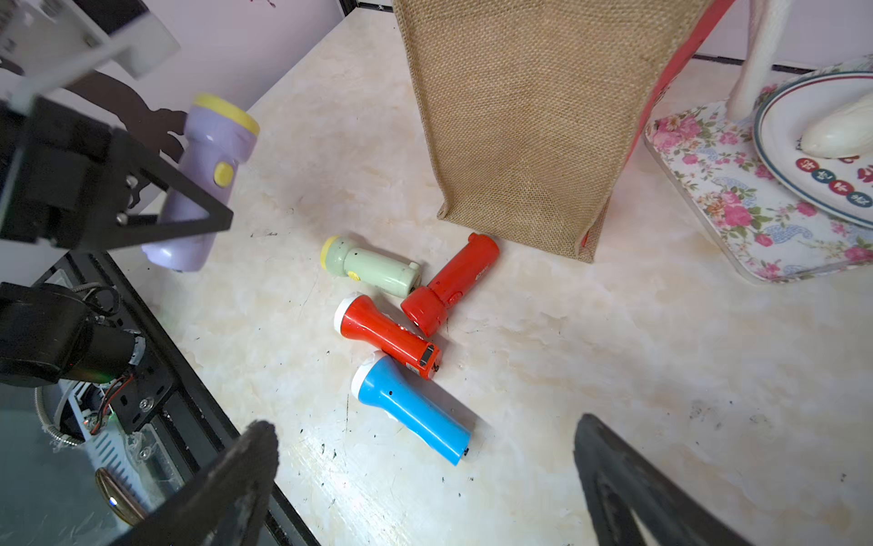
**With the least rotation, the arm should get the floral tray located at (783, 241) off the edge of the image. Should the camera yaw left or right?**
left

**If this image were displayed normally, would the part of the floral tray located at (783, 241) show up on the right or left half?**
right

